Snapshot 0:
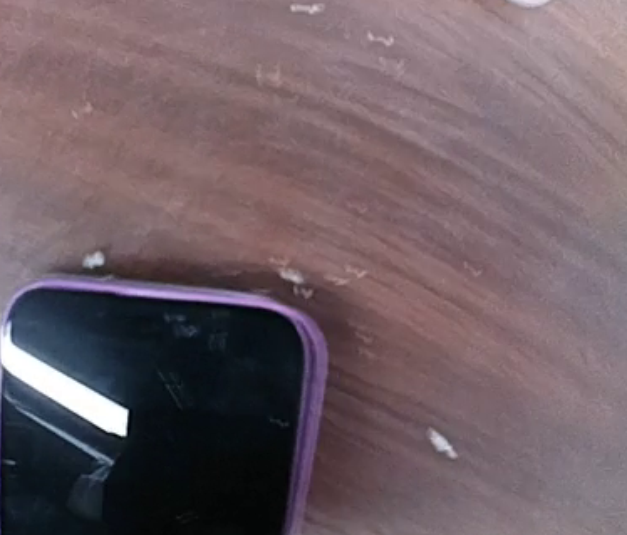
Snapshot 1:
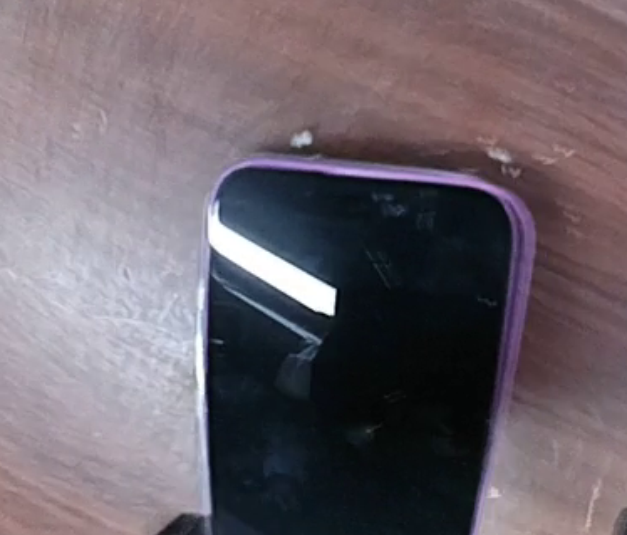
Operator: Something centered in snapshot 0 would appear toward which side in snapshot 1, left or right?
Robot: right
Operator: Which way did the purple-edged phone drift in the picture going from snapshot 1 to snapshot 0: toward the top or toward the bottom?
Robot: toward the bottom
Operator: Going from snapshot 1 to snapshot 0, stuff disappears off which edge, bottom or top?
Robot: bottom
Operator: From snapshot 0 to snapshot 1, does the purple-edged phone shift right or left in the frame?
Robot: right
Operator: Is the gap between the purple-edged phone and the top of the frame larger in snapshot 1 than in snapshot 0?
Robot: no
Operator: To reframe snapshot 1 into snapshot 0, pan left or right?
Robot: right
